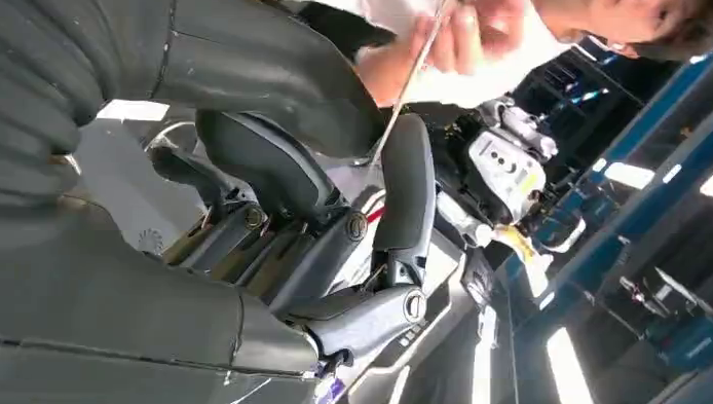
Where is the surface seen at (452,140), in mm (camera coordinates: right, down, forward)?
(465, -296, 2114)

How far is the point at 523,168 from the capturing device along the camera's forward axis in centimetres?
198.4

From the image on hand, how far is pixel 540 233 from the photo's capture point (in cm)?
208.6

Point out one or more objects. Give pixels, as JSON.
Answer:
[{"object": "card", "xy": [415, 65]}]

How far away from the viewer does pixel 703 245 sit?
3158 mm

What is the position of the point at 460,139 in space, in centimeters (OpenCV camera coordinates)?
(50.1, -29.9, 209.5)

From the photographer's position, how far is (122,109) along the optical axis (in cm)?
54.8

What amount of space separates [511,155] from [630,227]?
2.721m

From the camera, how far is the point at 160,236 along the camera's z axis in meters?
1.434

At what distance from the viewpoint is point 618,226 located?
3966 millimetres

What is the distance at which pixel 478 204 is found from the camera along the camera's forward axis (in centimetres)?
206.3

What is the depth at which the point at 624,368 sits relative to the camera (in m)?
3.036
